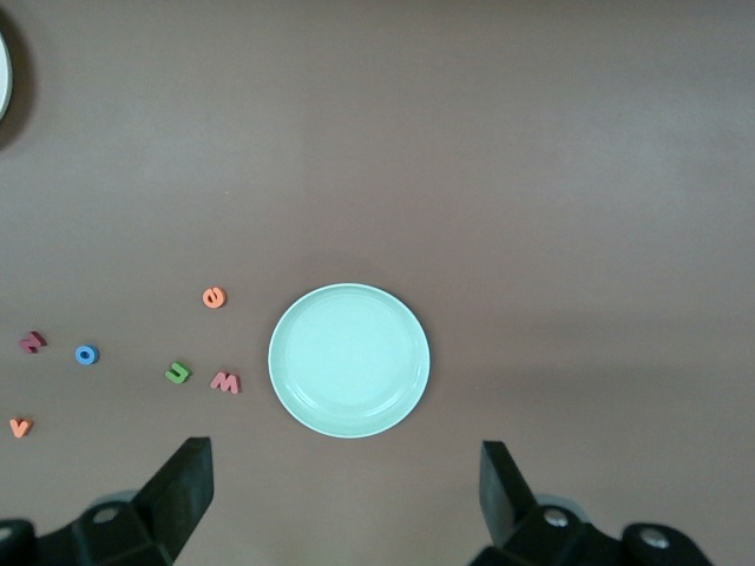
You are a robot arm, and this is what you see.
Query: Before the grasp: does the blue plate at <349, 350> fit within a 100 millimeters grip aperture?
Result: No.
